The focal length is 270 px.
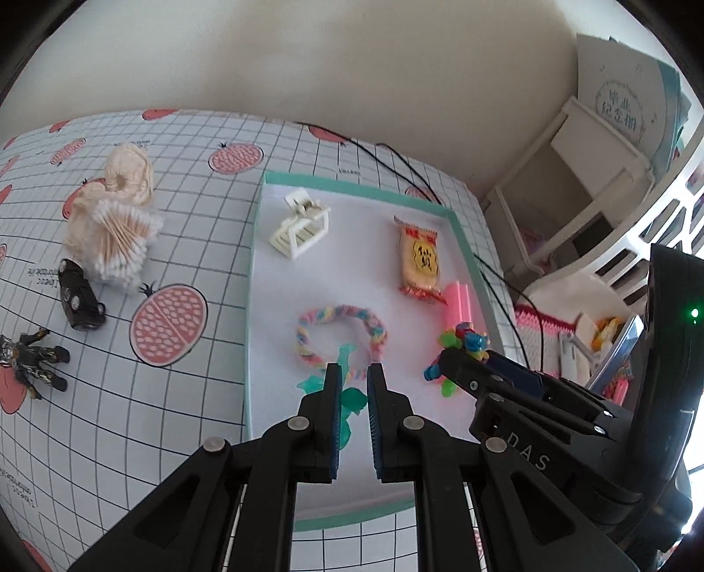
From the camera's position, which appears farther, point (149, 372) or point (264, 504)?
point (149, 372)

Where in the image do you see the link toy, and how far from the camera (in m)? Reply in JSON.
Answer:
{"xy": [462, 341], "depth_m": 0.160}

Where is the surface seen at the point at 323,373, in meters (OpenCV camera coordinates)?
(-0.020, 0.050, 0.186)

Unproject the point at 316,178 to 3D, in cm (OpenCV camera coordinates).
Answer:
(-3.5, -12.4, 25.0)

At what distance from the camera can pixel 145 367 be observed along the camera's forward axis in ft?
0.494

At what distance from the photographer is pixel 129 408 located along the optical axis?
0.434 feet

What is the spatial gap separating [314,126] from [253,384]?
1.220ft

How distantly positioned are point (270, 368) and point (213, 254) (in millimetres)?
110

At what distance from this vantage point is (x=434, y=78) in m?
0.313

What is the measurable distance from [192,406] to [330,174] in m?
0.289

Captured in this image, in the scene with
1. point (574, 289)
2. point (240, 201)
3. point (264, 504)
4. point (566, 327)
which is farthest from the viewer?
point (566, 327)

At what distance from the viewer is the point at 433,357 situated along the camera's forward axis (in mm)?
235

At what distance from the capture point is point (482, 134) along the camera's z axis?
391 mm

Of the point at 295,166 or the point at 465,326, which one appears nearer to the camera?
the point at 465,326

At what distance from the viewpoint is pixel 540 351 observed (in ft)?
1.027

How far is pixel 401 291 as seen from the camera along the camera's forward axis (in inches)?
9.83

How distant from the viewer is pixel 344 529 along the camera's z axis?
5.76 inches

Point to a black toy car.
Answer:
(79,297)

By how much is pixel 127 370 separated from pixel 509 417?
23.2 cm
